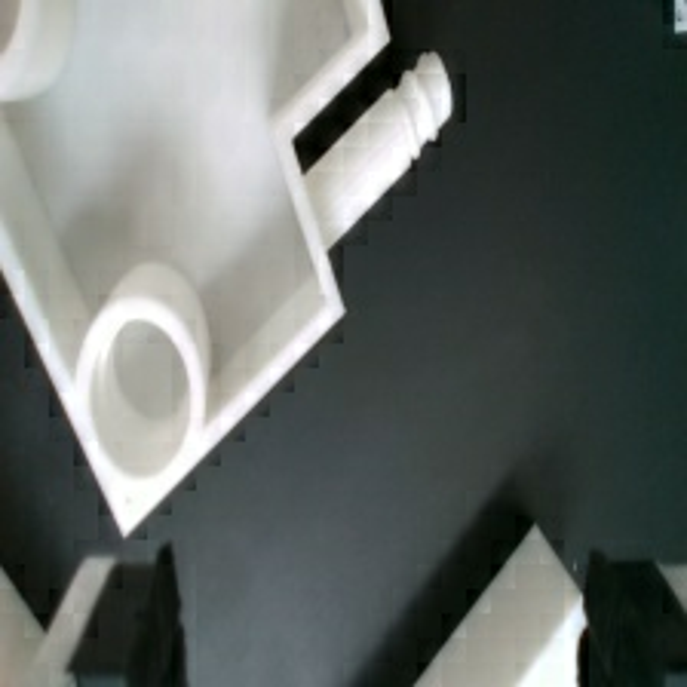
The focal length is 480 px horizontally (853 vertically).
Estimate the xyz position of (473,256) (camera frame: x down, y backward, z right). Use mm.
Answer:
(-17, -177, 46)

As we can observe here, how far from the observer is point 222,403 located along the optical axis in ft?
0.464

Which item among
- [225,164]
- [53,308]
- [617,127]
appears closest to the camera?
[53,308]

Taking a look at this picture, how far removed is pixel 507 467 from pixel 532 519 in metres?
0.019

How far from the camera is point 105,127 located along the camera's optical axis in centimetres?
14.6

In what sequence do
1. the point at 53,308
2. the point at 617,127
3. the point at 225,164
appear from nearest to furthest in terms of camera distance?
the point at 53,308, the point at 225,164, the point at 617,127

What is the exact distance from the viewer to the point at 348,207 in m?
0.146

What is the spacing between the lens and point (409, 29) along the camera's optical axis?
0.159 m

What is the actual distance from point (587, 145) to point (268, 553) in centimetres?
14.5

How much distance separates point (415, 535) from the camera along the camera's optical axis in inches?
7.49

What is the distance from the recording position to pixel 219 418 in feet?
0.453

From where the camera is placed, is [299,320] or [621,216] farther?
[621,216]

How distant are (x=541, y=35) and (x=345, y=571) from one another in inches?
5.15

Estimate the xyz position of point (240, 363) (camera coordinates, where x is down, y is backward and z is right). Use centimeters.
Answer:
(0.5, -15.5, -3.4)

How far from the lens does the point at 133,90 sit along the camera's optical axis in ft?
0.478

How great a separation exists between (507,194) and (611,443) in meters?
0.079

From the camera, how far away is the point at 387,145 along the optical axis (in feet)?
0.476

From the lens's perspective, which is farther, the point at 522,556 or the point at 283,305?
the point at 522,556

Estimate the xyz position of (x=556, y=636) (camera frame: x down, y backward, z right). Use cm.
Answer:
(6.0, -17.3, 7.4)

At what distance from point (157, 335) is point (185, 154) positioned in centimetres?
3.4

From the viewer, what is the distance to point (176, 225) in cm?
15.4

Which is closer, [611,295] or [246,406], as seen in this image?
[246,406]

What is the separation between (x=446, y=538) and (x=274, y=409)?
0.247 ft
